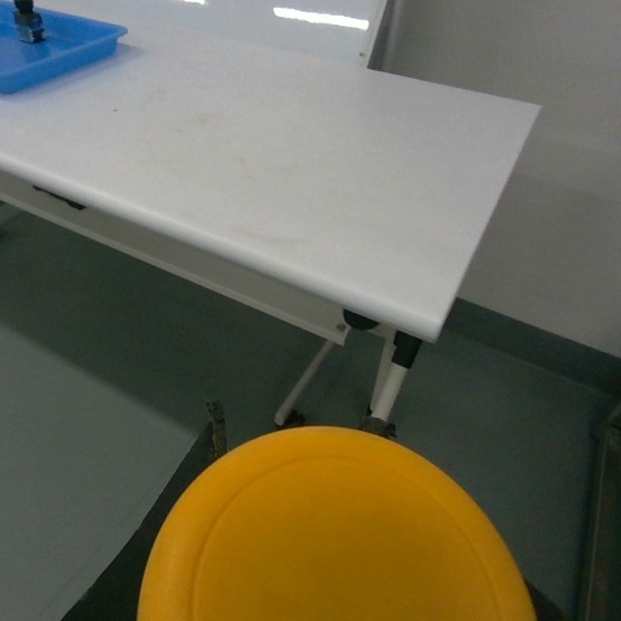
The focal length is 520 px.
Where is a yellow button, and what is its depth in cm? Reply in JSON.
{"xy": [337, 532], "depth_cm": 6.9}
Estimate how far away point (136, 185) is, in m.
0.517
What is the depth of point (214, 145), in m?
0.581
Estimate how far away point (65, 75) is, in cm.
71.9
